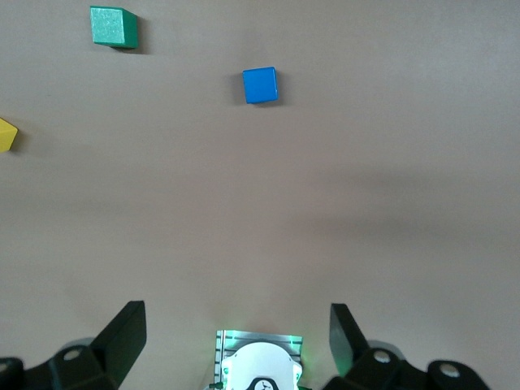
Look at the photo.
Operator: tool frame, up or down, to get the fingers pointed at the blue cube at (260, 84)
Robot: up
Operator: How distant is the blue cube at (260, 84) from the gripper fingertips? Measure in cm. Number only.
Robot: 39.7
